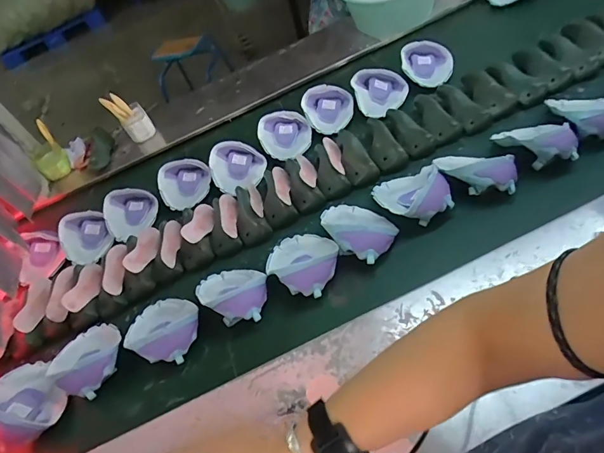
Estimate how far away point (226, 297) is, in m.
0.758
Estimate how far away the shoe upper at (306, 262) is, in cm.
78.1
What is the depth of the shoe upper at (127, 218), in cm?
105.0
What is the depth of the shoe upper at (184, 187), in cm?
106.5
